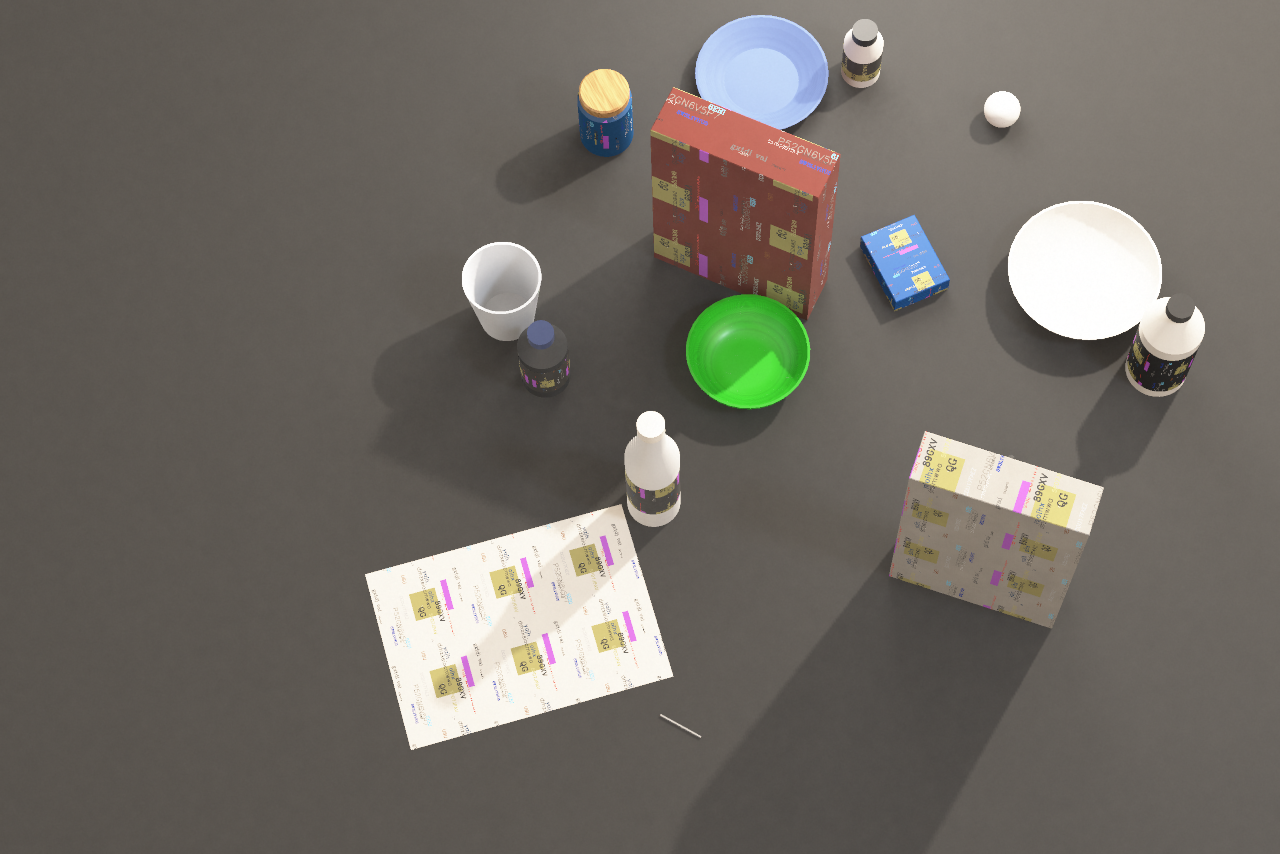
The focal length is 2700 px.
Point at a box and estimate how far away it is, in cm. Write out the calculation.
Pixel: (742, 202)
Opposite edges: (651, 167), (830, 240)
Span in pixels = √((830 − 651)² + (240 − 167)²) = 193 px
Physical span ≈ 21.4 cm
Depth = focal length × physical span / span in pixels = 2700 × 21.4 / 193 = 299.4 cm
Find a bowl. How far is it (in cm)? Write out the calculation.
Pixel: (747, 351)
Opposite edges: (686, 351), (809, 351)
Span in pixels = 809 − 686 = 123 px
Physical span ≈ 14.0 cm
Depth = focal length × physical span / span in pixels = 2700 × 14.0 / 123 = 307.3 cm
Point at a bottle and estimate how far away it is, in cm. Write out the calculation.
Pixel: (544, 359)
Opposite edges: (519, 361), (568, 356)
Span in pixels = √((568 − 519)² + (361 − 356)²) = 49 px
Physical span ≈ 5.5 cm
Depth = focal length × physical span / span in pixels = 2700 × 5.5 / 49 = 303.1 cm
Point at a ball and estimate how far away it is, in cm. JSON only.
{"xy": [1002, 109], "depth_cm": 317.6}
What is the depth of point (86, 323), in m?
3.137
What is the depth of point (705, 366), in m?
3.091
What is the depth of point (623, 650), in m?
2.976
